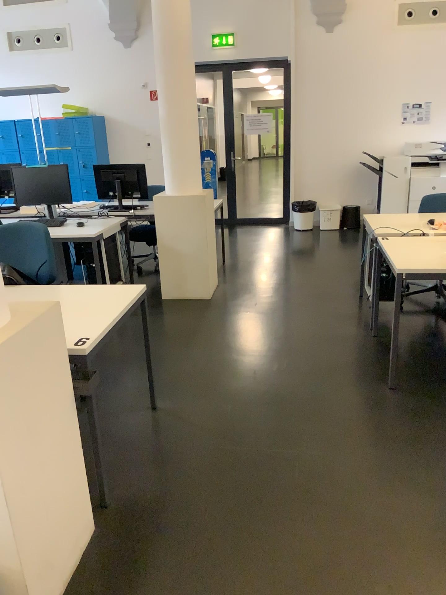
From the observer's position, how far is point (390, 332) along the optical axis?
9.61 ft

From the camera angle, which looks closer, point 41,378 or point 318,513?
point 41,378

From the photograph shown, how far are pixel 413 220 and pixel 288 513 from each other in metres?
2.58

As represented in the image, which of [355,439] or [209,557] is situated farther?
[355,439]

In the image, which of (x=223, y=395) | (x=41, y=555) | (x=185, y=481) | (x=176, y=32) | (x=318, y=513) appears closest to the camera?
(x=41, y=555)

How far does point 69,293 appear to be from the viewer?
2465 mm

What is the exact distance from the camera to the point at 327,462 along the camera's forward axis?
2.28 m

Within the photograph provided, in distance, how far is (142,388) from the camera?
9.93ft

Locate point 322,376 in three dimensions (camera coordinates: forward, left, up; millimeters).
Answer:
(3057, -624, -529)

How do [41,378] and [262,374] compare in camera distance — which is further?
[262,374]

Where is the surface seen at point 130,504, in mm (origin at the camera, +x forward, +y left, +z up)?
(2068, 385, -892)

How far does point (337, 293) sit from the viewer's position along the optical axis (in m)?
4.58

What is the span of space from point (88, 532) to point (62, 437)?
459 millimetres

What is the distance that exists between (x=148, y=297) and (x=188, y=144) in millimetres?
1408

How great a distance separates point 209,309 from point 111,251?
42.4 inches

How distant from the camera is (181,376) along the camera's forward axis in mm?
3145

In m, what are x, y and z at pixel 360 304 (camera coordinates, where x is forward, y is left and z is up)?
(4.14, -1.16, -0.11)

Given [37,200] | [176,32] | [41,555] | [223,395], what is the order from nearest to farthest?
[41,555] < [223,395] < [176,32] < [37,200]

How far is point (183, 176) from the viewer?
14.3 feet

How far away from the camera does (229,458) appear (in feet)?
7.66

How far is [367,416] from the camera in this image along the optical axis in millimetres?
2623

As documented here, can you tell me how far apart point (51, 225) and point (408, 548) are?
11.6ft

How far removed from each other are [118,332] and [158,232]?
3.51 feet
